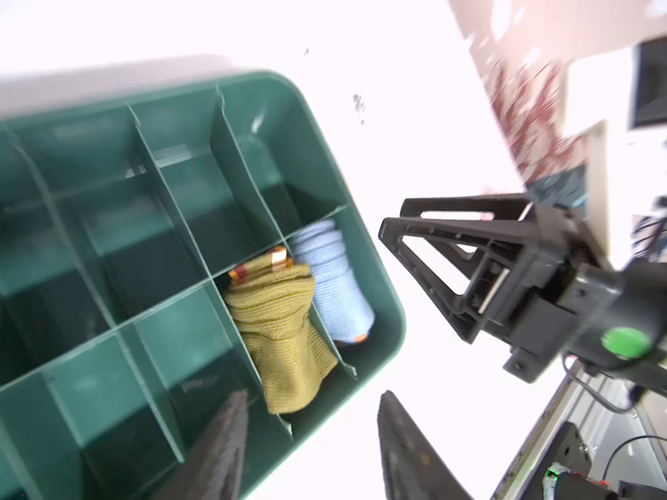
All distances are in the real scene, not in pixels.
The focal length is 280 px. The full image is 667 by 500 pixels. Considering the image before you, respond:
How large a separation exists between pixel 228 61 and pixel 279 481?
0.385 m

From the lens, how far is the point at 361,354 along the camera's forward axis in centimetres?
23.2

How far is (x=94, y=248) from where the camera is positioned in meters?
0.203

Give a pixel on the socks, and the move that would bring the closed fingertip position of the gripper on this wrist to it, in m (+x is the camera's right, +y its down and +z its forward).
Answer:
[279, 330], offset (-0.028, 0.001, 0.091)

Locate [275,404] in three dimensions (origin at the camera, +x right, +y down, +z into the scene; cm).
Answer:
(-3.9, 9.6, 18.5)

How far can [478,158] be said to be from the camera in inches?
18.68

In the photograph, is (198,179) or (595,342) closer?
(595,342)

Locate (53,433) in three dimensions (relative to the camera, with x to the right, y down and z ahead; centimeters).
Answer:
(-17.6, 10.8, 16.4)

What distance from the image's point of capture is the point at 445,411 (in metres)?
0.357

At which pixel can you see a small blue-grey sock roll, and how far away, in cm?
[332,278], 22.0 cm

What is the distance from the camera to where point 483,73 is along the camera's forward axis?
0.560m

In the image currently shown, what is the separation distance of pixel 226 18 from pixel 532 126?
0.534 metres

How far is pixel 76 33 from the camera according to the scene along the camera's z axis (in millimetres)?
220

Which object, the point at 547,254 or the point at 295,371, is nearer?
the point at 547,254

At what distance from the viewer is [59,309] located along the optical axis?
0.190 meters

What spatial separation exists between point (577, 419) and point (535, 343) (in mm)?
492

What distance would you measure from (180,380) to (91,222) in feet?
0.451

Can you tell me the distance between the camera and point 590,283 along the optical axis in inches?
4.82

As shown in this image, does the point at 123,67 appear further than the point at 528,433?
No
